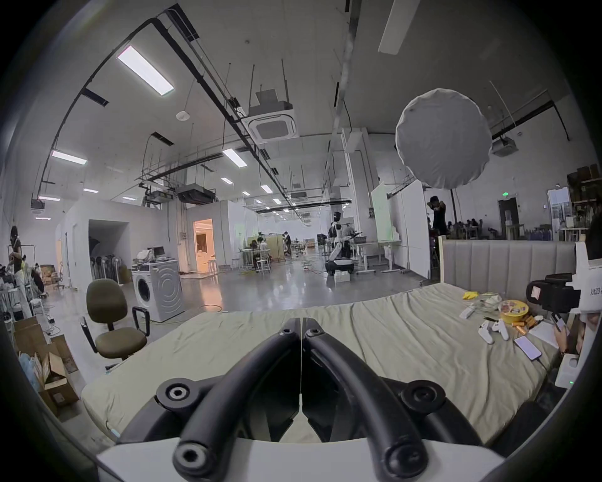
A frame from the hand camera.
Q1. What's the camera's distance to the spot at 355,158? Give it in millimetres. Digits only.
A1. 6075

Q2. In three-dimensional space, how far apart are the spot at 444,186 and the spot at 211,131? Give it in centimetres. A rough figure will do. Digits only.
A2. 662

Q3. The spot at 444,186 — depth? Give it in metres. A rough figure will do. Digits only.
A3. 1.15

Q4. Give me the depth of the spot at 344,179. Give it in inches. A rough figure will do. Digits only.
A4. 288

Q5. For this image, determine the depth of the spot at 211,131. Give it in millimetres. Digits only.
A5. 4894

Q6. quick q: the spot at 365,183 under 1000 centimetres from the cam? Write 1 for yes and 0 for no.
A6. 1

